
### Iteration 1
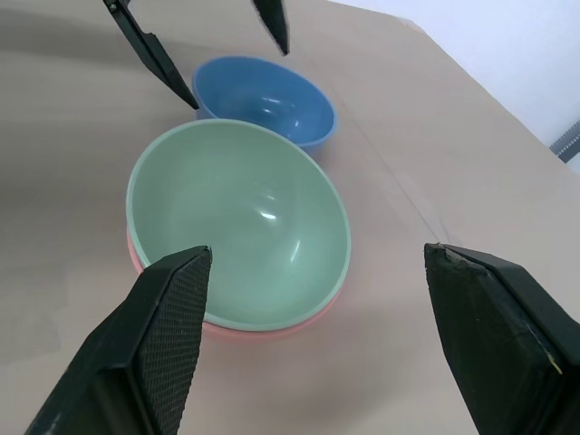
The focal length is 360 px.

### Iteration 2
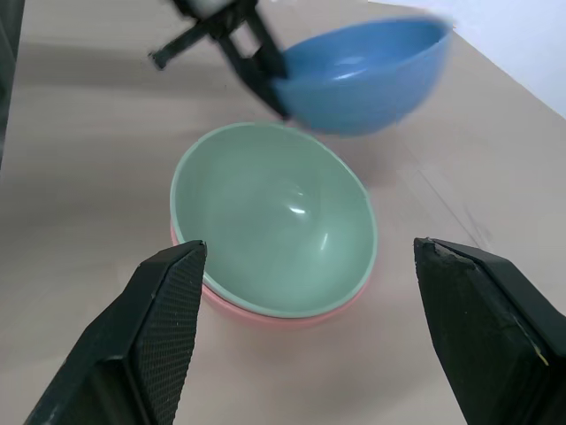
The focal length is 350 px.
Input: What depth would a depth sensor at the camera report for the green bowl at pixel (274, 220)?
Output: Approximately 0.269 m.
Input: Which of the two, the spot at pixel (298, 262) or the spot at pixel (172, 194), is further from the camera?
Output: The spot at pixel (298, 262).
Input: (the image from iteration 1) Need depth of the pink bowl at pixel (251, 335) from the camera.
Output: Approximately 0.182 m.
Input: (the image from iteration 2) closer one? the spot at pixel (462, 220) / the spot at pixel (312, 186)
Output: The spot at pixel (312, 186).
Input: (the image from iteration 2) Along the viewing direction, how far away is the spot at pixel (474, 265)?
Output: Approximately 0.073 m.
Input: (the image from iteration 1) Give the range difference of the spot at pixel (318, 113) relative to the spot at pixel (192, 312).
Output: Approximately 0.256 m.
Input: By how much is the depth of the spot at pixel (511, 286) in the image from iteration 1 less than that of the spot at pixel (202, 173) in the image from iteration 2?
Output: 0.161 m.
